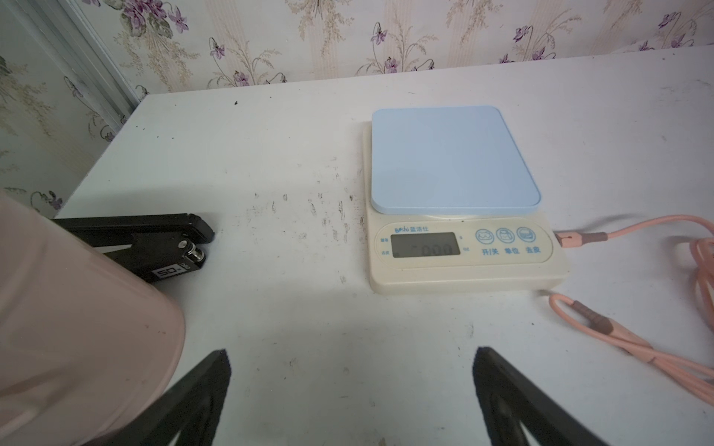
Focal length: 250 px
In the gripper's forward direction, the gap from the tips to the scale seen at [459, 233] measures 3.7 inches.
